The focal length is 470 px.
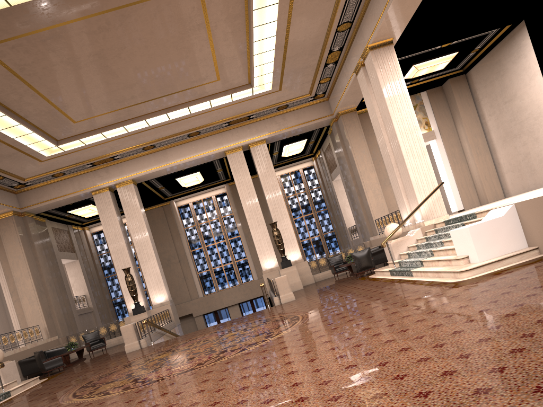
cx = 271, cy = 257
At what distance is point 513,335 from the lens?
4.03 metres

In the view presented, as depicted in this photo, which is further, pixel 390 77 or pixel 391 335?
pixel 390 77

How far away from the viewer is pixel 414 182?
13.2 m

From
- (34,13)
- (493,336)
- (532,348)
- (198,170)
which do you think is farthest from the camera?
(198,170)

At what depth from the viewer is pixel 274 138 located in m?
19.9

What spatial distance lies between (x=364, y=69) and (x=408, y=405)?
517 inches

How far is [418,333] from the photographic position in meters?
5.19

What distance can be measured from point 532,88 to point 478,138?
358cm

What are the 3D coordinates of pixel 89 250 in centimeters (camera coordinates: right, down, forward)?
(-1007, -34, 2582)

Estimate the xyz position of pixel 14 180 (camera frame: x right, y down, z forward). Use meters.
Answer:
(-9.81, -2.91, 17.84)

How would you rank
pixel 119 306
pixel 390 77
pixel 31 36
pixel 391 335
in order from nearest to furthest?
pixel 391 335, pixel 31 36, pixel 390 77, pixel 119 306

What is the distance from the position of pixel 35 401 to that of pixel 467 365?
8812 mm

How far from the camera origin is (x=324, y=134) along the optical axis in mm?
22155

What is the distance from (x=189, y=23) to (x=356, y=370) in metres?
10.1

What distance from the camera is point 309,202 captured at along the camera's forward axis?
2698 centimetres

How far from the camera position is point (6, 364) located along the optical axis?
42.8 feet

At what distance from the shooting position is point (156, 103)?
15391mm

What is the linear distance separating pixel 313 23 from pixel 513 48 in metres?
7.74

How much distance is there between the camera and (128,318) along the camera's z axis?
19.0 metres

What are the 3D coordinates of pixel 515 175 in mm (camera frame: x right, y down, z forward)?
(9455, -3175, 18089)

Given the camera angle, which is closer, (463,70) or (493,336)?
(493,336)

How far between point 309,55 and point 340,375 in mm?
13111

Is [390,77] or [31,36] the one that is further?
[390,77]
